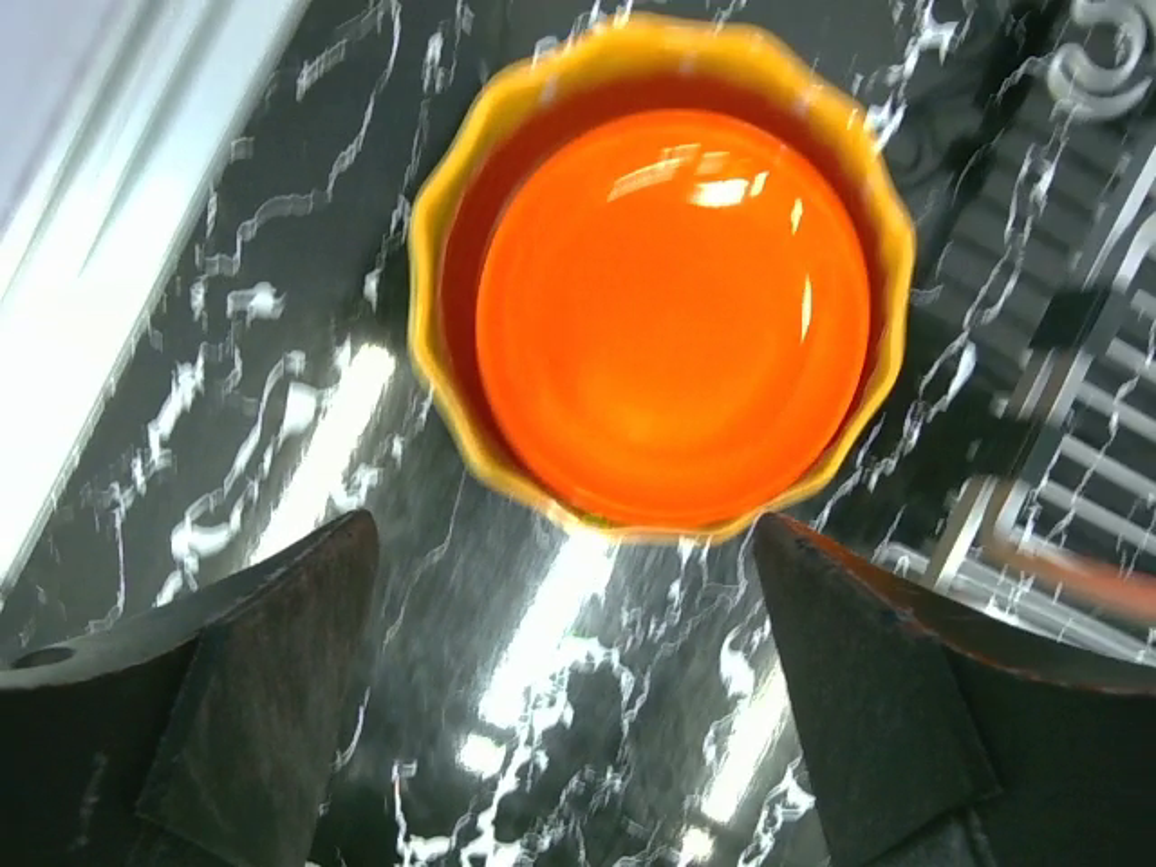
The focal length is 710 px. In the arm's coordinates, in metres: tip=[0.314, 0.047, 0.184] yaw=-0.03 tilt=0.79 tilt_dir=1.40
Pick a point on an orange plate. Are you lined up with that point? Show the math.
Orange plate: pixel (676, 289)
Where the gripper would land, going straight down: (530, 463)
Offset right in the image ≈ 0.055 m
Offset up in the image ≈ 0.066 m
Image right, in the arm's axes = (cos(yaw), sin(yaw)) = (cos(-0.03), sin(-0.03)) = (1.000, -0.030)
Image up, in the arm's axes = (-sin(yaw), cos(yaw)) = (0.030, 1.000)
Move = offset right · image right + offset up · image up = 0.055 · (1.000, -0.030) + 0.066 · (0.030, 1.000) = (0.057, 0.064) m
New position = tip + move = (0.314, 0.047) + (0.057, 0.064) = (0.371, 0.111) m
Distance to move = √(0.057² + 0.064²) = 0.086 m
Lined up (within 0.02 m)? 0.086 ≥ 0.02, so no
